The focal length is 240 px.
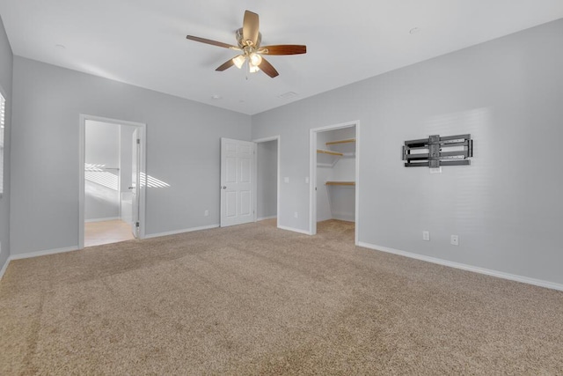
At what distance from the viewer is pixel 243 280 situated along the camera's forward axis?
8.43 ft

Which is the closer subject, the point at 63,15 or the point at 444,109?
the point at 63,15

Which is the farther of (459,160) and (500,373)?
(459,160)

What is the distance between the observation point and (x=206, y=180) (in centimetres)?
524

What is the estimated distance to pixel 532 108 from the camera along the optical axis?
8.41ft

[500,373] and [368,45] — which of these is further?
[368,45]

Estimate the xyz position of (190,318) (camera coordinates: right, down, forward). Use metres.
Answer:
(-0.72, 1.03, 1.88)

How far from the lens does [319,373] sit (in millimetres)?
1351

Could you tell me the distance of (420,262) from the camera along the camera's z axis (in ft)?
10.4

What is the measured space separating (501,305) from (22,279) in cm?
476

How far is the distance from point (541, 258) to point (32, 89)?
21.8 ft

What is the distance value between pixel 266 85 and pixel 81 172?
330 cm

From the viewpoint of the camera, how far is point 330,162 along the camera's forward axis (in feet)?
21.2

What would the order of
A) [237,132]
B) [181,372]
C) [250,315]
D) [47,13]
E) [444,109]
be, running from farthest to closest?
[237,132]
[444,109]
[47,13]
[250,315]
[181,372]

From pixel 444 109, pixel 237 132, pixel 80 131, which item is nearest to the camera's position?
pixel 444 109

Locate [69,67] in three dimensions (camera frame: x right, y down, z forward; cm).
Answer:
(-316, -179, 353)

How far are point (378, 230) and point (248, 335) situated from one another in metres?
2.76

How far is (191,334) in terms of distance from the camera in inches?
66.4

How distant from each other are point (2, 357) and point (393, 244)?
13.2 ft

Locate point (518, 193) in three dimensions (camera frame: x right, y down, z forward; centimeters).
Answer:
(264, 6, 264)

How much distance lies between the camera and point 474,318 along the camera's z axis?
190 cm

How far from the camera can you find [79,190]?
145 inches

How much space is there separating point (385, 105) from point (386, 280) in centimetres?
256
